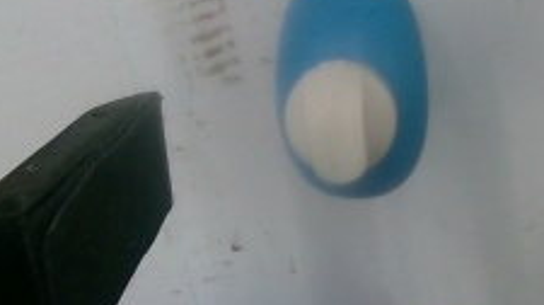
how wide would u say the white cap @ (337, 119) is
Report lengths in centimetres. roughly 3.2 centimetres
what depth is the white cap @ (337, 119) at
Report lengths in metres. roughly 0.143 metres
